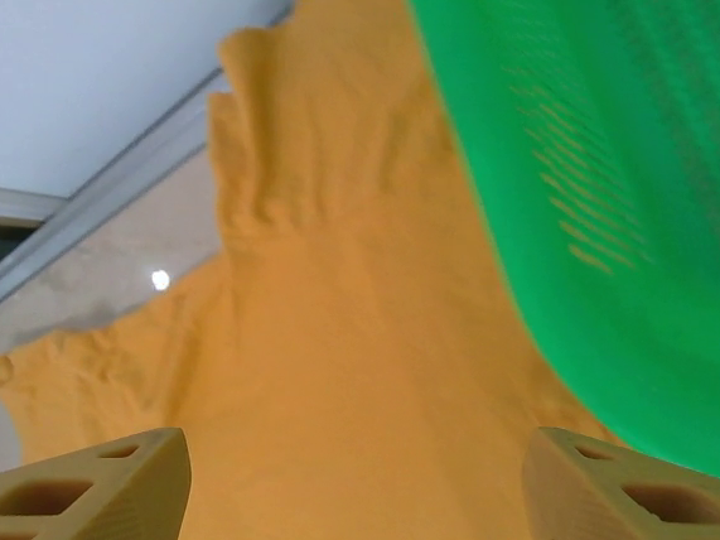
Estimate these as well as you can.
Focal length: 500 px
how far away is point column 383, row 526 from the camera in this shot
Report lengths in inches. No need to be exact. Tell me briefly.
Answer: Point column 383, row 526 lies at roughly 10 in from the camera.
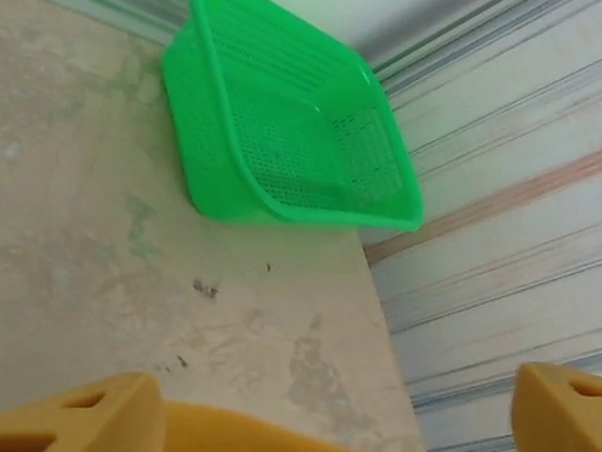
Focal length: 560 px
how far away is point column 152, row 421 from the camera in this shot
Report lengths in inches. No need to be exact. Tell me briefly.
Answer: Point column 152, row 421 lies at roughly 4 in from the camera.
